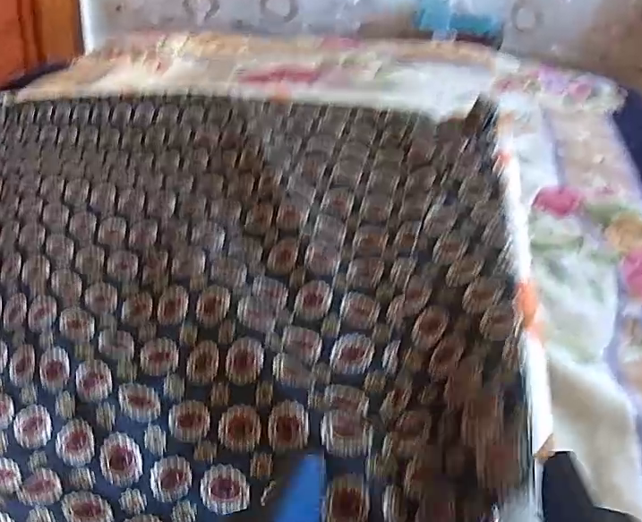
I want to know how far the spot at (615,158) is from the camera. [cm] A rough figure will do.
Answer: The camera is 93 centimetres from the spot at (615,158).
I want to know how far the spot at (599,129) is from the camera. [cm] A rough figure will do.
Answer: The camera is 103 centimetres from the spot at (599,129).
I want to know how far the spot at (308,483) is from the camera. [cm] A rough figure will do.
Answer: The camera is 10 centimetres from the spot at (308,483).
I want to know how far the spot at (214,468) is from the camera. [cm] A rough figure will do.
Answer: The camera is 17 centimetres from the spot at (214,468).
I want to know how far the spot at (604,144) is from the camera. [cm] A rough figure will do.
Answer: The camera is 97 centimetres from the spot at (604,144).
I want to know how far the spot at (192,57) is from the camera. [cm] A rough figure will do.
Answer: The camera is 129 centimetres from the spot at (192,57).
